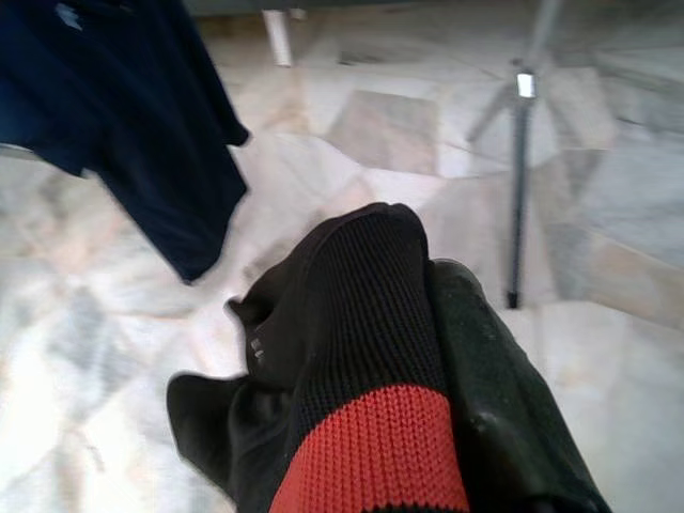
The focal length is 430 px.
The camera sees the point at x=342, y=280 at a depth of 0.071 metres.
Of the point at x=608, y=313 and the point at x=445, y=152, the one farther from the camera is the point at x=445, y=152.
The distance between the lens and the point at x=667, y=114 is 0.939 metres.
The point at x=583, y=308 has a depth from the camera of 0.779 metres.
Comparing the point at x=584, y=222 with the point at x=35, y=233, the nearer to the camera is the point at x=584, y=222.
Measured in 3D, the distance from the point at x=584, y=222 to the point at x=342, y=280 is 0.913 metres.
